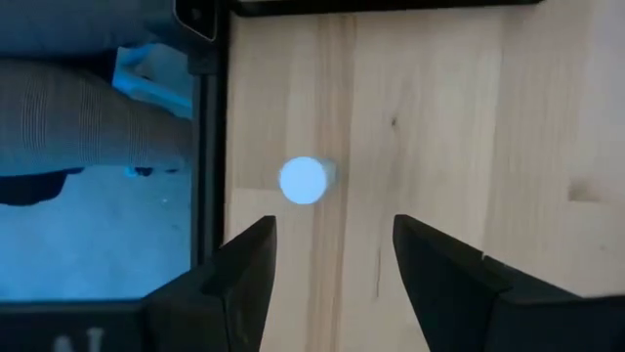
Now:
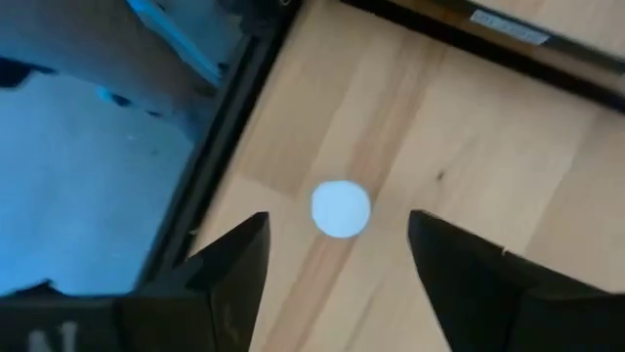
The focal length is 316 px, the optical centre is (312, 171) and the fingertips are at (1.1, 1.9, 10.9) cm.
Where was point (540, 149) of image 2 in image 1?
[468, 66]
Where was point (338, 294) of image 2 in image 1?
[350, 254]
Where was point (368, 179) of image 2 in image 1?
[336, 151]
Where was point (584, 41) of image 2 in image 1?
out of view
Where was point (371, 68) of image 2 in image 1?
[302, 59]
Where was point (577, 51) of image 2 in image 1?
out of view
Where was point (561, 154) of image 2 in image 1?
[487, 63]
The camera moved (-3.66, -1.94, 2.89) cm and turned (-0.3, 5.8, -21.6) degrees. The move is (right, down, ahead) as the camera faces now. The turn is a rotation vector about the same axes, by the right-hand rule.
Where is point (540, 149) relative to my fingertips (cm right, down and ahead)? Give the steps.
Same point in image 1: (468, 66)
Lens distortion: small
Corrected for the turn = (468, 66) rotated by (0.3, -5.8, 21.6) degrees = (457, 125)
Disparity in x = 457 - 540 = -83 px
Pixels from centre = 457 - 312 = 145 px
Depth = (focal length * move right - pixels from centre * move ahead) / disparity = (316 * (-3.66) - 145 * 2.89) / (-83) = (-1156.56 - 419.05) / (-83) = -1575.61 / (-83) = 19.0 cm
Right of the camera ≈ 13.9 cm
Down from the camera ≈ -1.4 cm
From the fingertips = (right, down, depth) - fingertips = (13.9, -1.4, 19.0) - (1.1, 1.9, 10.9) = (12.8, -3.3, 8.1) cm
Between the fingers? no
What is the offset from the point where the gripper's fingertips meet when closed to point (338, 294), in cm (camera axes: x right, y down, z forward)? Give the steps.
Same point in image 1: (350, 254)
Lens distortion: small
Corrected for the turn = (350, 254) rotated by (0.3, -5.8, 21.6) degrees = (286, 254)
Disparity in x = 286 - 338 = -52 px
Pixels from centre = 286 - 312 = -26 px
Depth = (focal length * move right - pixels from centre * move ahead) / disparity = (316 * (-3.66) - (-26) * 2.89) / (-52) = (-1156.56 - (-75.14)) / (-52) = -1081.42 / (-52) = 20.8 cm
Right of the camera = (x - centre x) * depth / focal length = (338 - 312) * 20.8 / 316 = 1.7 cm
Down from the camera = (y - centre y) * depth / focal length = (294 - 171) * 20.8 / 316 = 8.1 cm
From the fingertips = (right, down, depth) - fingertips = (1.7, 8.1, 20.8) - (1.1, 1.9, 10.9) = (0.6, 6.2, 9.9) cm
Between the fingers? no
